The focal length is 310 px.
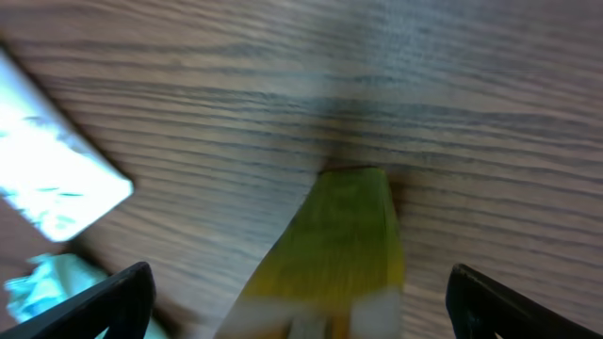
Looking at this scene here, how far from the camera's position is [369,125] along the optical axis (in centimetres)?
16.8

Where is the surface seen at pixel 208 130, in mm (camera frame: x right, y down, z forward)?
(-54, -22, 182)

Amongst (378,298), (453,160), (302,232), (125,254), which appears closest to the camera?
(378,298)

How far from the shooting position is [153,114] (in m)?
0.183

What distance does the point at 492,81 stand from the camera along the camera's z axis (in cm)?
15.3

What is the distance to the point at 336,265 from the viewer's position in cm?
9.1

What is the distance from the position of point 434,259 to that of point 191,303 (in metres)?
0.173

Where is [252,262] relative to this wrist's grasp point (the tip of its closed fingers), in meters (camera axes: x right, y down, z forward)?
(-0.031, 0.029, 0.111)

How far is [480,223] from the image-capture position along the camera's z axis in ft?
0.577

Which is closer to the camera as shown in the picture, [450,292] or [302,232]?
[450,292]

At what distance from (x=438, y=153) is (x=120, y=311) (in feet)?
0.519

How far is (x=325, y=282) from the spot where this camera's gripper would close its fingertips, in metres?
0.014

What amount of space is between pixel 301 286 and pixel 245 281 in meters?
0.141

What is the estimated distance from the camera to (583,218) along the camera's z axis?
0.167 m

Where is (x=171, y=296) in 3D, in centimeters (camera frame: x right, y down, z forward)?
(-9.5, 9.5, 22.6)

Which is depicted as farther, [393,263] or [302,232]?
[302,232]

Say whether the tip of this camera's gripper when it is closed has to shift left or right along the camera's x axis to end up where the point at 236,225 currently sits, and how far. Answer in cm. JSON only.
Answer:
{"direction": "left", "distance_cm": 4.1}

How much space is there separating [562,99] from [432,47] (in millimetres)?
70

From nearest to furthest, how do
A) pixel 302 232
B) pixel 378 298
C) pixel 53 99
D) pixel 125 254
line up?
pixel 378 298 → pixel 302 232 → pixel 53 99 → pixel 125 254

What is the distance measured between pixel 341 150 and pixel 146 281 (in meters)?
0.117

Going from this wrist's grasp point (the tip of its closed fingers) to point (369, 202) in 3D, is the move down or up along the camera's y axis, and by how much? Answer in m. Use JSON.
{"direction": "up", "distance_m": 0.020}

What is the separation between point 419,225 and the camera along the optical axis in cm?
18.1

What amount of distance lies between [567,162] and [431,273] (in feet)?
0.313

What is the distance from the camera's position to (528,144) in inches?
6.27

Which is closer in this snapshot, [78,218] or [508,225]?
[508,225]

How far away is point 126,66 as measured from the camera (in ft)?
0.580

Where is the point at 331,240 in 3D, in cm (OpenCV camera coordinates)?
(1.1, 2.5, 10.5)
